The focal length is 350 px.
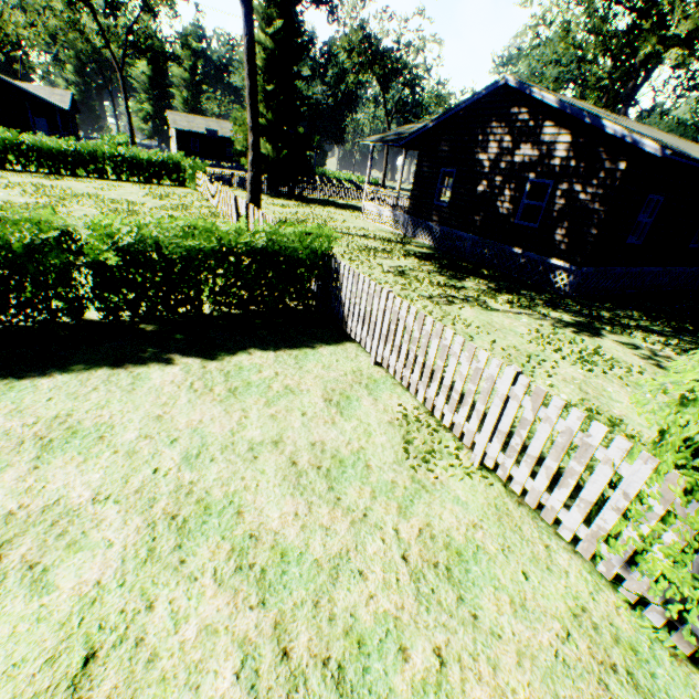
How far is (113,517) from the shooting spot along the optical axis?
3178 mm

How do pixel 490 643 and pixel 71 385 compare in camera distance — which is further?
pixel 71 385

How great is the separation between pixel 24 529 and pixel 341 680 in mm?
2850

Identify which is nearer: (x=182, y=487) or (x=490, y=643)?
(x=490, y=643)

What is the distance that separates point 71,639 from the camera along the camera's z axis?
2383mm

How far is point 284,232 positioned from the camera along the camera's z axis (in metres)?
6.86

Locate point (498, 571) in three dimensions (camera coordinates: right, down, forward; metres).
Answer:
(1.36, 2.02, 3.22)

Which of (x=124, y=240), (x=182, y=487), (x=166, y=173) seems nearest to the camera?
(x=182, y=487)

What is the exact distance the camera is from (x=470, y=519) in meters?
3.67

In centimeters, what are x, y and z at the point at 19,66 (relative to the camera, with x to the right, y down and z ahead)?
(-6452, -5526, 6904)

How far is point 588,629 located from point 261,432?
3625mm

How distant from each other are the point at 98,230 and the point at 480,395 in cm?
583

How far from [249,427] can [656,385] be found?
4.12 m

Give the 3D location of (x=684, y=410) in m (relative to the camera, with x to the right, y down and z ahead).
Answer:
(2.53, 0.46, 2.67)

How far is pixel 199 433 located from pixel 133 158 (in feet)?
92.7

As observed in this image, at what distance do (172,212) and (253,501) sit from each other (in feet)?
56.2

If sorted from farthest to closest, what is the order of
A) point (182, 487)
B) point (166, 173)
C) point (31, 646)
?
1. point (166, 173)
2. point (182, 487)
3. point (31, 646)

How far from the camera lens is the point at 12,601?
2.53 metres

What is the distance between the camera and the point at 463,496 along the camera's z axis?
3931 mm

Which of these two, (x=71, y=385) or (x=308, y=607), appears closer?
(x=308, y=607)

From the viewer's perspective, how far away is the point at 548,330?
9.13m

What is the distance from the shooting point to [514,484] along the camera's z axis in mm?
3880

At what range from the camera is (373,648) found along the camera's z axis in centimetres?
257
